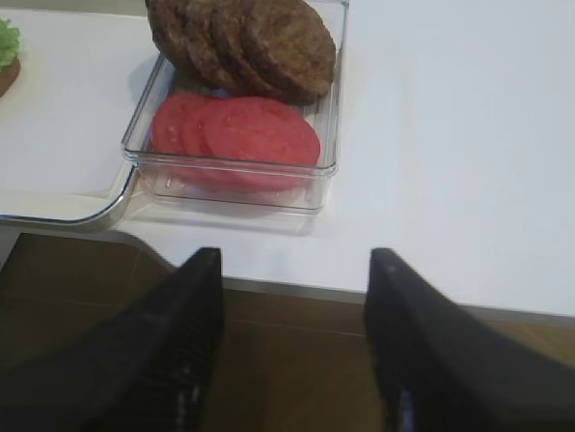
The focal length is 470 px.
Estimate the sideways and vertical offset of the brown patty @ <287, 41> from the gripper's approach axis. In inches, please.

0.2 in left; 1.8 in up

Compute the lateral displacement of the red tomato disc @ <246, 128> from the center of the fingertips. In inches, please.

1.3 in left

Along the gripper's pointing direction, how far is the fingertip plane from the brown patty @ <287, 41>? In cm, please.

26.8 cm

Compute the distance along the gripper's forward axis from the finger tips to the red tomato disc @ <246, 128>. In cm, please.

21.1 cm

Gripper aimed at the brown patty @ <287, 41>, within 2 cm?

No

